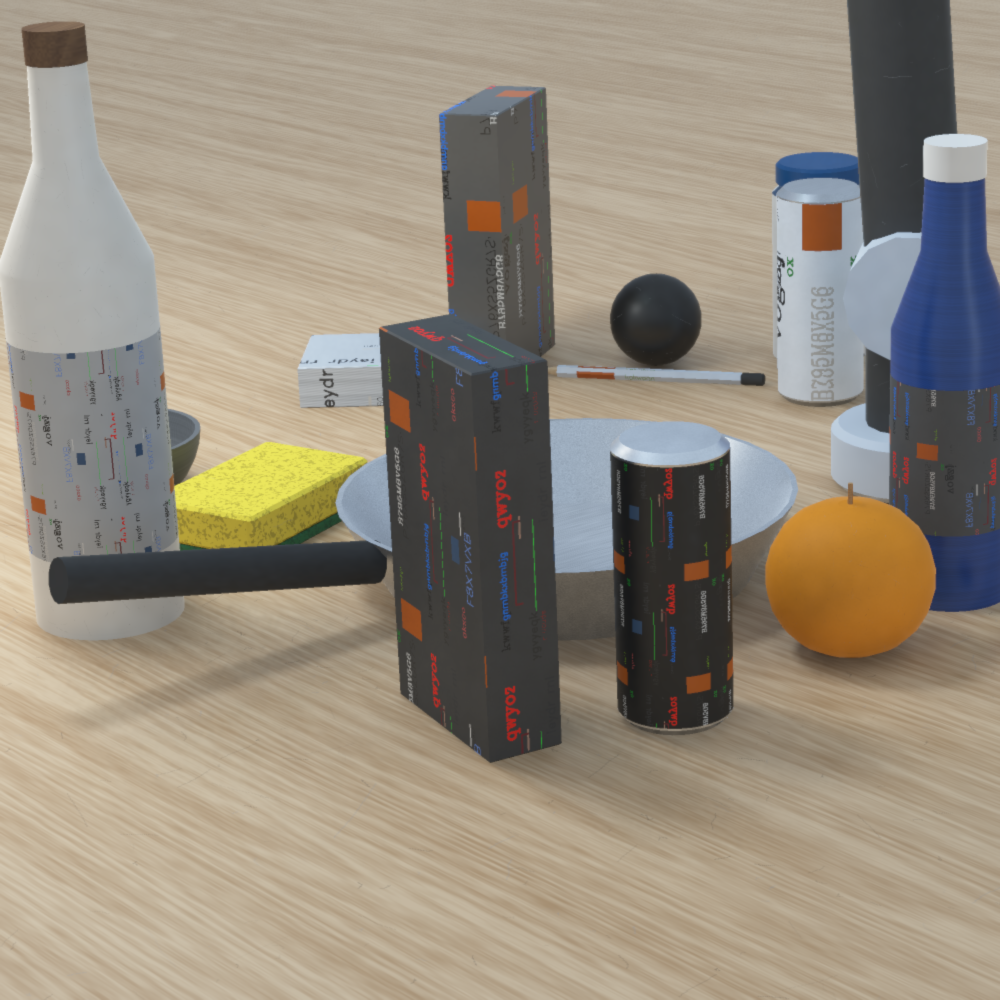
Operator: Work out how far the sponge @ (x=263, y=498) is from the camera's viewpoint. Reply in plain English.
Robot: From the viewpoint of this photo, the sponge @ (x=263, y=498) is 1.43 m away.
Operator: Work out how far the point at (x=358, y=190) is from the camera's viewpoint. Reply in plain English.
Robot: From the viewpoint of this photo, the point at (x=358, y=190) is 2.25 m away.
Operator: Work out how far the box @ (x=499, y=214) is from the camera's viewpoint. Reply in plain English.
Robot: From the viewpoint of this photo, the box @ (x=499, y=214) is 1.66 m away.
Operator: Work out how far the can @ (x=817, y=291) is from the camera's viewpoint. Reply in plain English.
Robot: From the viewpoint of this photo, the can @ (x=817, y=291) is 1.60 m away.
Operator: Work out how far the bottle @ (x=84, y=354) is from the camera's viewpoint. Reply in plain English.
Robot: From the viewpoint of this photo, the bottle @ (x=84, y=354) is 1.27 m away.
